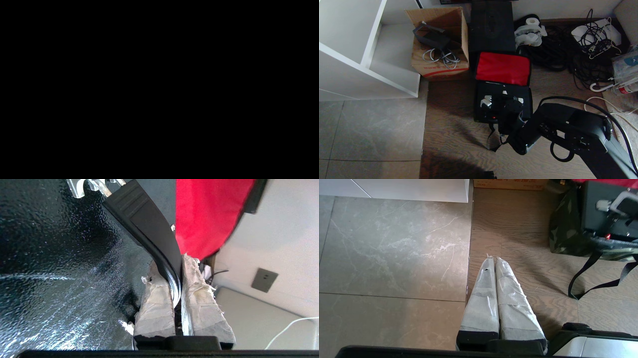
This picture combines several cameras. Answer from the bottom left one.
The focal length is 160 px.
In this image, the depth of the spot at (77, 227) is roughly 140 mm.
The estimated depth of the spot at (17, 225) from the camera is 110 mm.
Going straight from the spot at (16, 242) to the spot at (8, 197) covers 29 mm.
